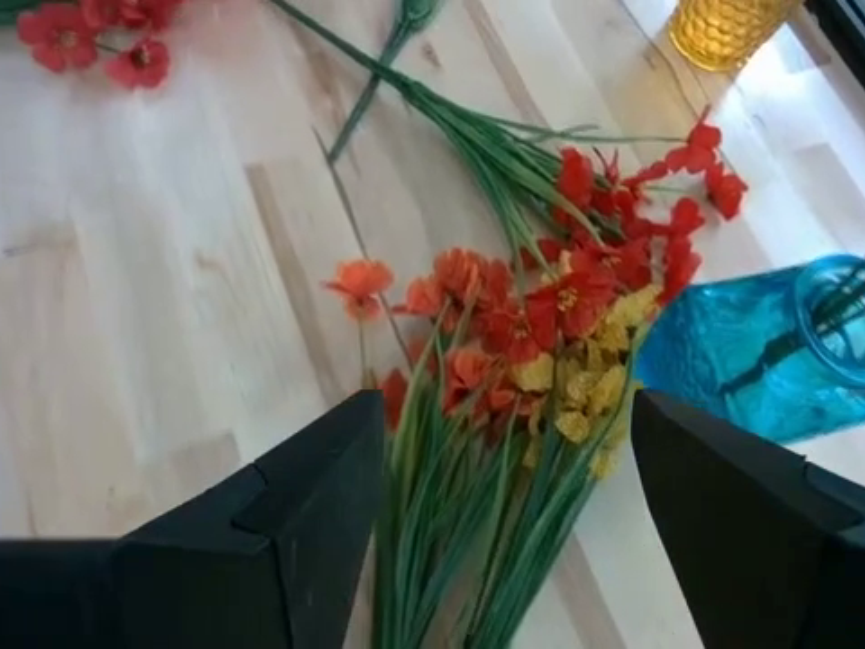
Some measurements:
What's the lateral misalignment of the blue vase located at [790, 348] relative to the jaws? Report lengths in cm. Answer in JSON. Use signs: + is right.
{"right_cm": 10.2}

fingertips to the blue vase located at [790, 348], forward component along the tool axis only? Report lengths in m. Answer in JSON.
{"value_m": 0.092}

